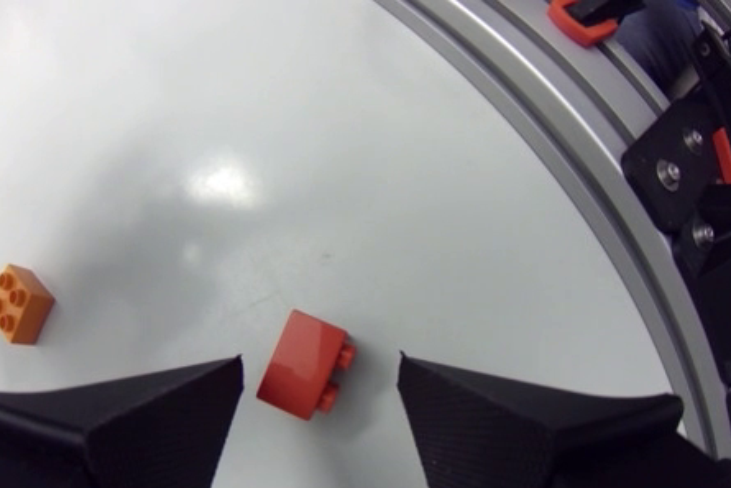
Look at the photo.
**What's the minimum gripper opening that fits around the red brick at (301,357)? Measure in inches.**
about 0.8in

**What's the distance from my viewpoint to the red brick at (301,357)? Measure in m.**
about 0.115m

